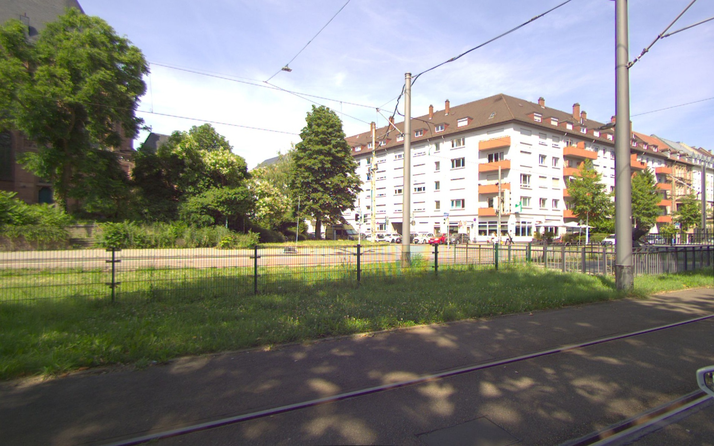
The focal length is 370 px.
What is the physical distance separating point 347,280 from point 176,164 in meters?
29.3

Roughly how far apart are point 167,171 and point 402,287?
33.9 m

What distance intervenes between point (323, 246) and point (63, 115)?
21476mm

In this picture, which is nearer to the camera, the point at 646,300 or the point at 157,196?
the point at 646,300

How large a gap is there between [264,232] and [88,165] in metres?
15.3

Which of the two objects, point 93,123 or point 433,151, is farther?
point 433,151

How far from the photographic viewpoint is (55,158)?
2691cm

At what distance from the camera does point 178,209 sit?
101 feet

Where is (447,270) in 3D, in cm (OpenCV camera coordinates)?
(263, 129, 1101)

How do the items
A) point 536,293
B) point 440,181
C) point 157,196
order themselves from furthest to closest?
point 440,181 > point 157,196 > point 536,293

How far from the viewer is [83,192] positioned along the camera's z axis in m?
29.1

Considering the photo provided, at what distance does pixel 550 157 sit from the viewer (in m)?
52.0

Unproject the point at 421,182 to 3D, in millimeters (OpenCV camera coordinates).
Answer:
(9746, -6505, 57647)

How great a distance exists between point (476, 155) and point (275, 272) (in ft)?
146

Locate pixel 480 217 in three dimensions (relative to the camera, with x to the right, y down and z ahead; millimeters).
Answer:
(16552, -1111, 50154)

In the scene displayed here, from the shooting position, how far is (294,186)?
48291 millimetres

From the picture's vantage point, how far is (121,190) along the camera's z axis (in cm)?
3081

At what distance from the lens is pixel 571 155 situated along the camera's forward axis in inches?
2133

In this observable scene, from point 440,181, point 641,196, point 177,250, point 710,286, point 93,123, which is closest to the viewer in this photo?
point 710,286

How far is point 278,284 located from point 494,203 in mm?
12476

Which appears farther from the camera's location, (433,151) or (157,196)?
(433,151)

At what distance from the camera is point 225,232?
93.7ft

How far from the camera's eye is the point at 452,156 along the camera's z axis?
53.6 m
